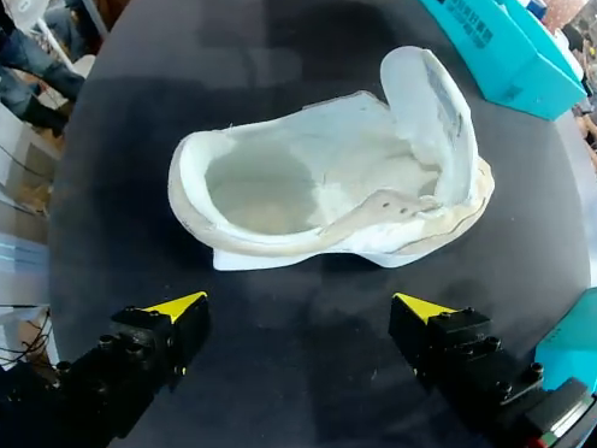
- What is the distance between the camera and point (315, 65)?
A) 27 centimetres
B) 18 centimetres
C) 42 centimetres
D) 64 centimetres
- A)
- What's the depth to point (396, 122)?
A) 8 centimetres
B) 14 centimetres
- B)
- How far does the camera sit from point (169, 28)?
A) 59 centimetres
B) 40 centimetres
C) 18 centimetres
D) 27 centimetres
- D)
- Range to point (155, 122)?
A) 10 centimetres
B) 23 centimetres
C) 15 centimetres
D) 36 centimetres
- B)
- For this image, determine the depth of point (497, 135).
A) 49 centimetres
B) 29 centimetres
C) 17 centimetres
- B)
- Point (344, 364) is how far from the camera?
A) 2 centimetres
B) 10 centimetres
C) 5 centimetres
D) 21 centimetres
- D)
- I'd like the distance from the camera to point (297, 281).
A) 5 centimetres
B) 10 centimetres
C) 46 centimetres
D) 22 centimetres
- D)
